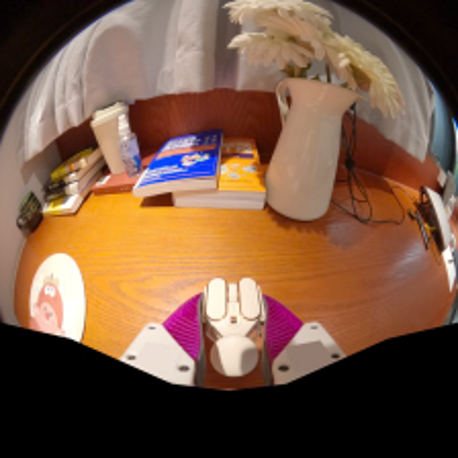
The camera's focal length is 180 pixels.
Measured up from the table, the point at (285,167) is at 7.9 centimetres.
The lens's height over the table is 20.5 centimetres.
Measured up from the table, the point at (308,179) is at 7.4 centimetres.
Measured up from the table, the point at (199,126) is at 7.6 centimetres.
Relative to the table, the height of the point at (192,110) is 12.1 centimetres.
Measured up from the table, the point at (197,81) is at 19.9 centimetres.
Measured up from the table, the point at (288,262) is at 0.0 centimetres.
